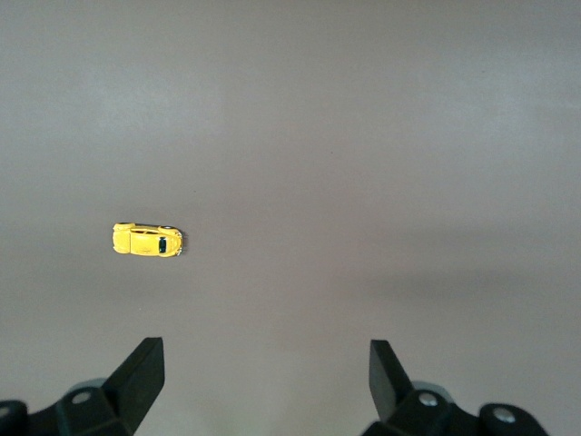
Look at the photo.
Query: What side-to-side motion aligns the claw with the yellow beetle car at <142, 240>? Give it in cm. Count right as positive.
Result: -21.2
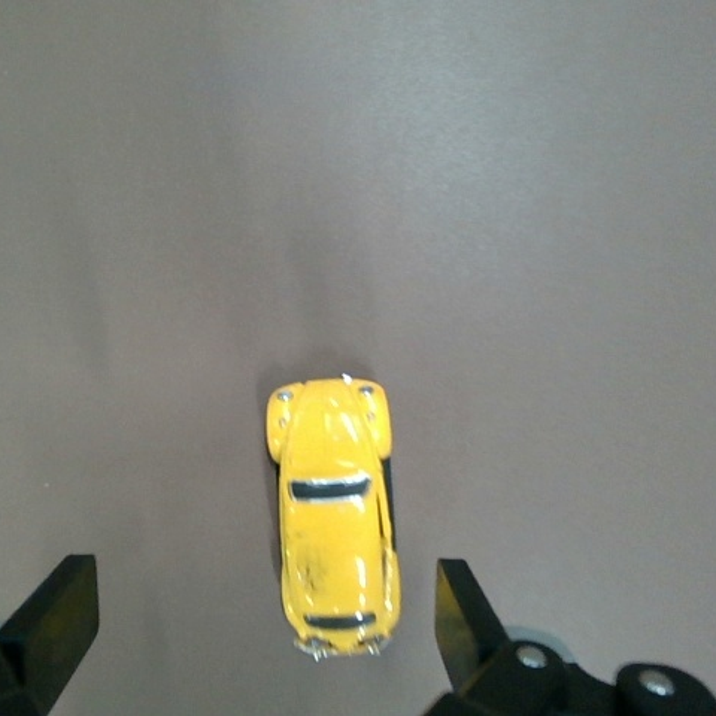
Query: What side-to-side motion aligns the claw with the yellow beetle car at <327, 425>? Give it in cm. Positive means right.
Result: 1.7
